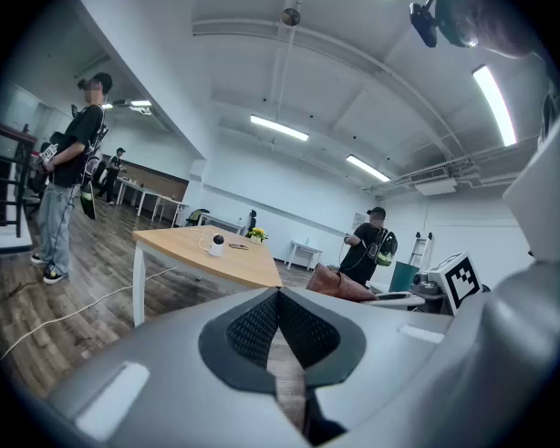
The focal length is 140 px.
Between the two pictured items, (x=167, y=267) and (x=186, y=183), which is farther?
(x=186, y=183)

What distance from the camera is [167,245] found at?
1.799 feet

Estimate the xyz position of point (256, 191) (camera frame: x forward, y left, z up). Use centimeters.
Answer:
(376.5, 65.1, 92.3)

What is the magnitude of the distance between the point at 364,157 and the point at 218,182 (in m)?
3.913

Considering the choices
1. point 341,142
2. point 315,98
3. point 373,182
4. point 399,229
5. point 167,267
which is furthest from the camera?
point 373,182

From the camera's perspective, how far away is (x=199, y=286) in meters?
1.475

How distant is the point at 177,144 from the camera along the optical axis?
339.4 centimetres

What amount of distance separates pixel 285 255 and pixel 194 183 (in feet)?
10.976

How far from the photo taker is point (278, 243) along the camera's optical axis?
154.10 inches

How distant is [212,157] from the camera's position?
3570mm

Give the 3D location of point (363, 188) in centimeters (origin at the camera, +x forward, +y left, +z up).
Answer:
(398.1, -268.7, 113.6)

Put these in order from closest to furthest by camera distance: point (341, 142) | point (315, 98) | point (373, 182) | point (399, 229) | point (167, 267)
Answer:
point (167, 267)
point (315, 98)
point (341, 142)
point (399, 229)
point (373, 182)

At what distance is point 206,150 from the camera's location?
3.201 m

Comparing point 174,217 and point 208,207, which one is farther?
point 208,207

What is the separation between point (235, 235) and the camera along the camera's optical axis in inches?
61.34

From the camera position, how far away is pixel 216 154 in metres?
3.580

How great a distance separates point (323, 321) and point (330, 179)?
14.641 ft

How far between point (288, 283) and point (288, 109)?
3635 mm

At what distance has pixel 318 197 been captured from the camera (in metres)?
3.973

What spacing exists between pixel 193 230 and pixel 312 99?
298.8 cm

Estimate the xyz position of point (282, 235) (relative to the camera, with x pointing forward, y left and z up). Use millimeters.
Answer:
(3922, -65, -340)

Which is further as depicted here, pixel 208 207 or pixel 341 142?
pixel 208 207

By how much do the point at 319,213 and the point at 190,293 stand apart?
11.924 feet
